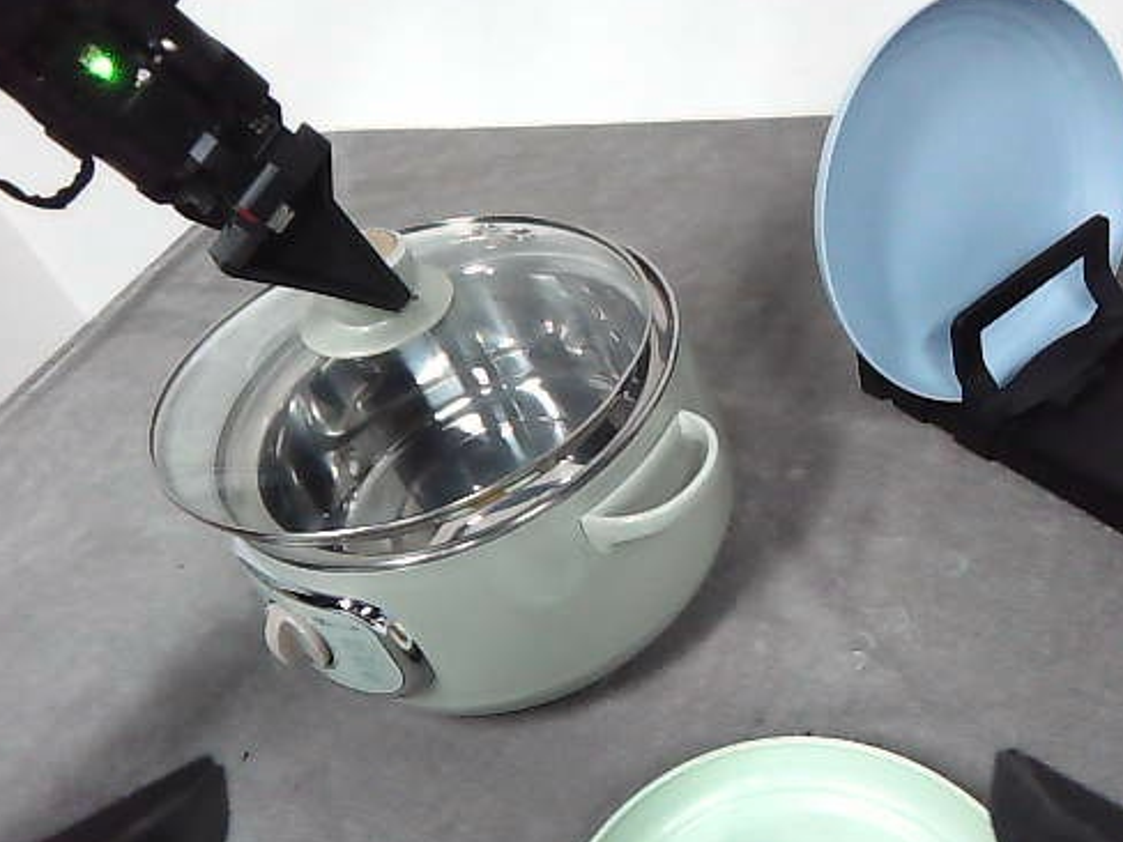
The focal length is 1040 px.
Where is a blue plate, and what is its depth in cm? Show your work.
Pixel: (981, 139)
Edge pixels: (831, 295), (1113, 58)
Size in the image = √((1113 − 831)² + (295 − 58)²) = 368 px
Real size ≈ 18.8 cm
Depth = focal length × real size ÷ size in the image = 1040 × 18.8 ÷ 368 = 53.1 cm
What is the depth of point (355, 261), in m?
0.463
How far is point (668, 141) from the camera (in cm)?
87.3
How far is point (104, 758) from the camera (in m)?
0.593
